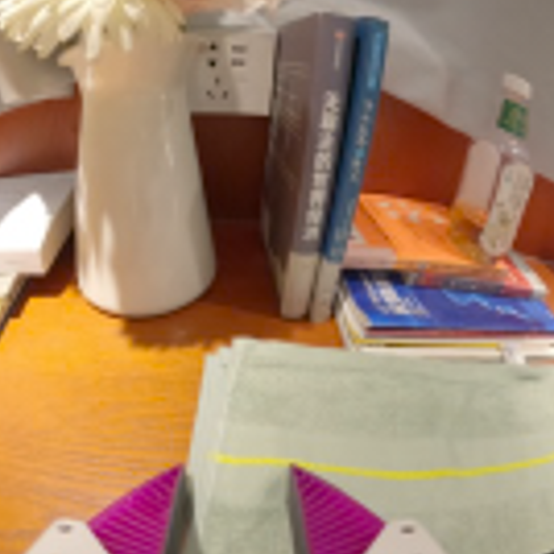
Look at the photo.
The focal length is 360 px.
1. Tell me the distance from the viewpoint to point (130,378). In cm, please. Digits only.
23.4
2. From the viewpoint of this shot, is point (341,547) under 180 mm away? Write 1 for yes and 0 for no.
1
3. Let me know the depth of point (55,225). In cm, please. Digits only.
29.0
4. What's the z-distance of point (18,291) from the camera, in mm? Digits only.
274
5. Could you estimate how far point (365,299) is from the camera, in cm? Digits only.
29.8
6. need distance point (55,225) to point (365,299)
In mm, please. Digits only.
287
